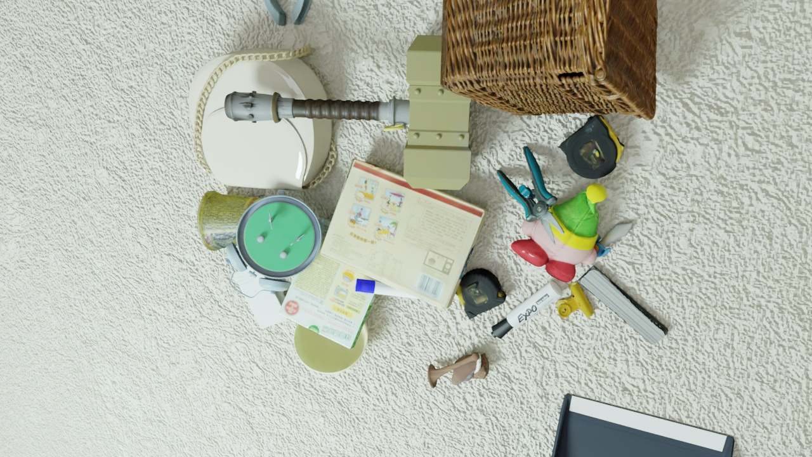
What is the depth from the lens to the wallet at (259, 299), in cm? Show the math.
Edges: (259, 277), (259, 327)
Actual size parallel to the image plane: about 8.7 cm
Apparent size = 327 - 277 = 50 px
Focal length: about 580 px
Depth = focal length * actual size / apparent size = 580 * 8.7 / 50 = 100.9 cm
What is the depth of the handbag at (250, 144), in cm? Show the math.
Edges: (191, 121), (332, 122)
Actual size parallel to the image plane: about 21.3 cm
Apparent size = sqrt((332 - 191)^2 + (122 - 121)^2) = 141 px
Depth = focal length * actual size / apparent size = 580 * 21.3 / 141 = 87.6 cm
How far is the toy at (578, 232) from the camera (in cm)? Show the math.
Edges: (519, 255), (606, 190)
Actual size parallel to the image plane: about 14.5 cm
Apparent size = sqrt((606 - 519)^2 + (255 - 190)^2) = 109 px
Depth = focal length * actual size / apparent size = 580 * 14.5 / 109 = 77.2 cm
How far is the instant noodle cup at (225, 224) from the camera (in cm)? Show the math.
Edges: (201, 199), (258, 199)
Actual size parallel to the image plane: about 9.4 cm
Apparent size = 258 - 201 = 57 px
Depth = focal length * actual size / apparent size = 580 * 9.4 / 57 = 95.6 cm
